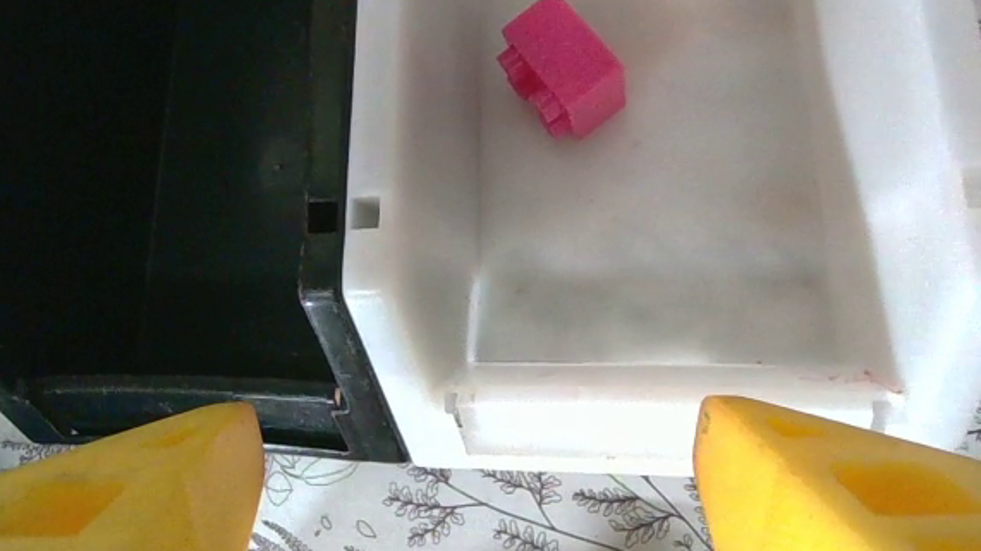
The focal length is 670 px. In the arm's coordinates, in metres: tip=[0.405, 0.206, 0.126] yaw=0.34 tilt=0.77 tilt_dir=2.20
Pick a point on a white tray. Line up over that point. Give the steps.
White tray: at (887, 112)
Spot straight below the gripper: (550, 413)
Error right in the picture ~ 0.078 m
Error up in the picture ~ 0.062 m
Picture right, in the arm's axes = (cos(yaw), sin(yaw)) = (cos(0.34), sin(0.34)) = (0.943, 0.333)
Picture up, in the arm's axes = (-sin(yaw), cos(yaw)) = (-0.333, 0.943)
Move = error right * picture right + error up * picture up = 0.078 * (0.943, 0.333) + 0.062 * (-0.333, 0.943) = (0.053, 0.084) m
New position = tip + move = (0.405, 0.206) + (0.053, 0.084) = (0.458, 0.290) m
Distance to move = sqrt(0.053**2 + 0.084**2) = 0.099 m
Lined up to begin with (within 0.02 m)? 0.099 >= 0.02, so no
